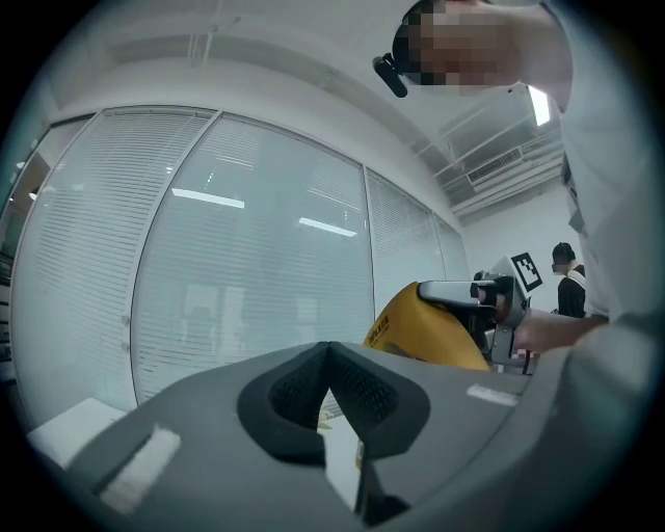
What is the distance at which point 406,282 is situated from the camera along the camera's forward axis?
101.0 cm

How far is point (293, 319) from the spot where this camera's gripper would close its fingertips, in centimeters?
55.0

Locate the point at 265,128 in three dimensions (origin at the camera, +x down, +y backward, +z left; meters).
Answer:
(-0.835, -0.732, 0.409)

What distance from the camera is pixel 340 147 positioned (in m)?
1.02

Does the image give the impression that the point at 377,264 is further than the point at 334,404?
Yes

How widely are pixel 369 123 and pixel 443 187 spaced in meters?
1.65

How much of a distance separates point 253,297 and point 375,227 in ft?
2.66

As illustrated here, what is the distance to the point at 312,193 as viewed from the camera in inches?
31.34

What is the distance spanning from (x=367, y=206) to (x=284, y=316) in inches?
32.70

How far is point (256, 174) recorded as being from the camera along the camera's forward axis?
2.150 ft

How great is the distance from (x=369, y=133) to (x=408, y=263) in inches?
55.71

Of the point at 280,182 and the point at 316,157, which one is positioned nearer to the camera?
the point at 280,182

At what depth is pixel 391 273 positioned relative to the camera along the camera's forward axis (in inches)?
37.19

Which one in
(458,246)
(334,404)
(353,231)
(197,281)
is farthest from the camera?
(458,246)

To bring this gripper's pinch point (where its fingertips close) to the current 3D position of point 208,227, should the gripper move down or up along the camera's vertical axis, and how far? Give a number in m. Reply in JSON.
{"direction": "up", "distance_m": 0.202}

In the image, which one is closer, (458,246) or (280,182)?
(280,182)

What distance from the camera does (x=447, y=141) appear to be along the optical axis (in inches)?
60.60

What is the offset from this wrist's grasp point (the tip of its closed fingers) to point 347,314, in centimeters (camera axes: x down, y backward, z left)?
(18.4, -62.2, -6.4)

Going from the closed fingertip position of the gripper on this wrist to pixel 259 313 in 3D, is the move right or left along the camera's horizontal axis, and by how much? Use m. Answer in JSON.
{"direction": "left", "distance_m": 0.285}

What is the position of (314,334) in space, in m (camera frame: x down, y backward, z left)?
(0.295, -0.634, 0.078)

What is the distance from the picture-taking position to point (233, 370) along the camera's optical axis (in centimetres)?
6.5

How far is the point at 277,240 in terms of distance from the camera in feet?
2.12

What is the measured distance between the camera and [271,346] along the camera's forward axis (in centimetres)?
53.9

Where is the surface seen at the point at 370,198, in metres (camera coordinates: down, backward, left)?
(-0.465, -1.036, -0.265)

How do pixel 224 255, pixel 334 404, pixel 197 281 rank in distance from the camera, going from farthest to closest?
1. pixel 334 404
2. pixel 224 255
3. pixel 197 281

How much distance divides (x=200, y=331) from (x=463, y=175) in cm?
337.3

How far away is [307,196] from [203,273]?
0.59m
